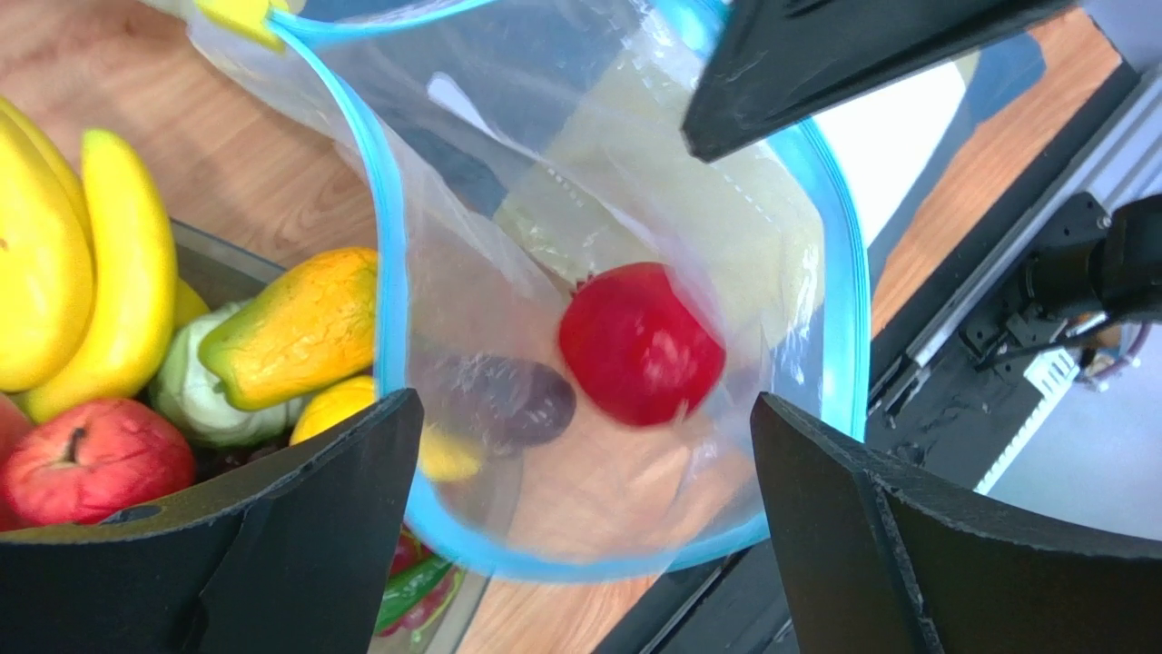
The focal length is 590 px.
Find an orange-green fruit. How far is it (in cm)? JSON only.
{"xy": [292, 343], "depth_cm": 28.1}
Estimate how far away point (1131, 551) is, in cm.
4.6
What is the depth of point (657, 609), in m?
0.454
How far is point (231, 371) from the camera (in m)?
0.273
